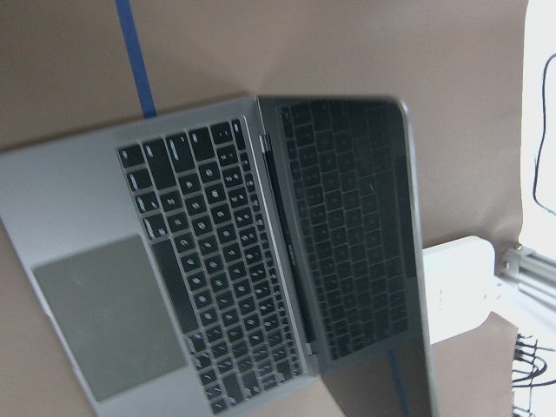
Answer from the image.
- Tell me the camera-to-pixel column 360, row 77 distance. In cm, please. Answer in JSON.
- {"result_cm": 37.2}
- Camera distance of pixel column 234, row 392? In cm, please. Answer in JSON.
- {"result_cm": 40.6}
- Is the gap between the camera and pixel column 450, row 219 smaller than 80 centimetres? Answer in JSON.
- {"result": true}
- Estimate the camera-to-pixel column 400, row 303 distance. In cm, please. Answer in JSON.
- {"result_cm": 25.4}
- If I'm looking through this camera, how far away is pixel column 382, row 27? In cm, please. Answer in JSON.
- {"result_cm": 36.7}
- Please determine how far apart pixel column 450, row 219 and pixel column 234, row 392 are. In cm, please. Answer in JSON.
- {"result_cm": 29.8}
